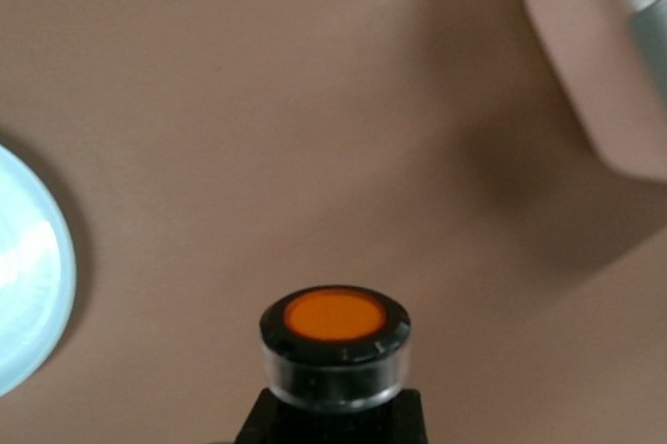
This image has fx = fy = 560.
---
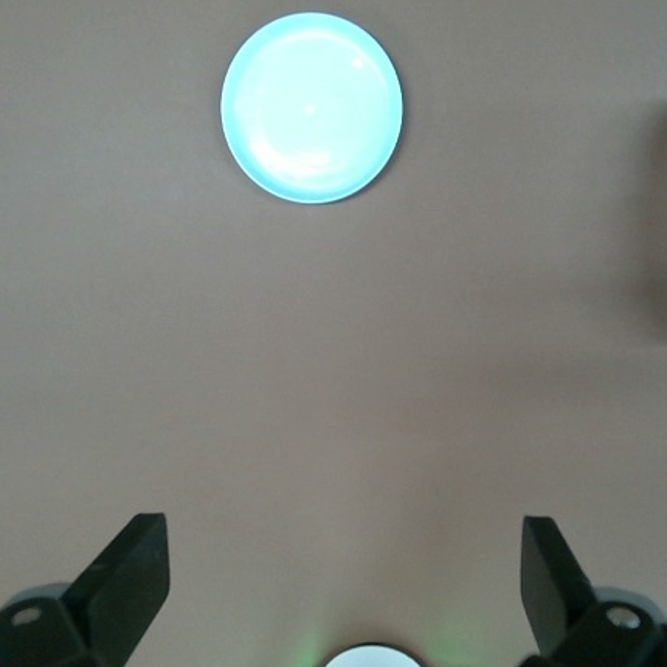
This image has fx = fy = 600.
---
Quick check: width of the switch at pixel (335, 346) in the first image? 3.3 centimetres
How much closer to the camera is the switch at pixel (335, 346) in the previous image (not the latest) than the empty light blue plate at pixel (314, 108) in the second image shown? 49.2 centimetres
